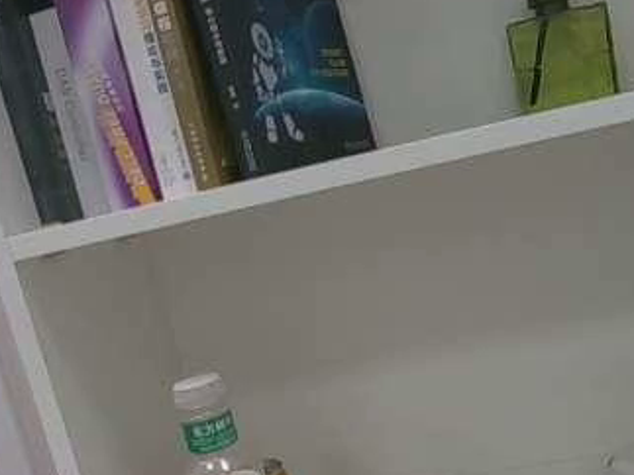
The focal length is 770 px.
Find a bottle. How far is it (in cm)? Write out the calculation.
Location: (564, 46)
Opposite edges: (510, 51), (611, 34)
Size in pixels = √((611 − 510)² + (51 − 34)²) = 102 px
Real size ≈ 8.7 cm
Depth = focal length × real size ÷ size in pixels = 770 × 8.7 ÷ 102 = 65.7 cm
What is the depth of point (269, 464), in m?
0.698
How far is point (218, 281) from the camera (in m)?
0.790
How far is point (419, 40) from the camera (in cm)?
71.9
